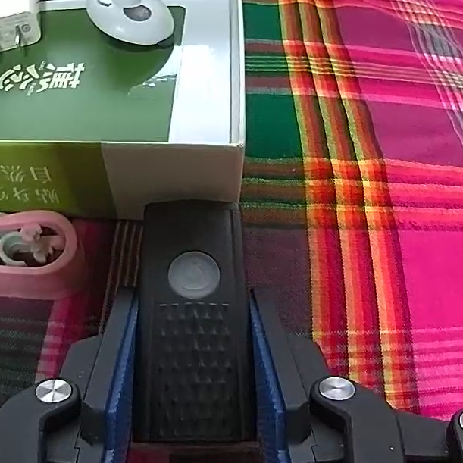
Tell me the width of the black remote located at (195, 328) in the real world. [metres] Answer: 0.026m
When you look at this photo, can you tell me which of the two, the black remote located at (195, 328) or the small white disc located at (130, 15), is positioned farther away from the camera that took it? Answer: the small white disc
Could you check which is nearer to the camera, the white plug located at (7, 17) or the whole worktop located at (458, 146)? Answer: the whole worktop
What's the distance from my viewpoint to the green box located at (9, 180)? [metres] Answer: 0.133m
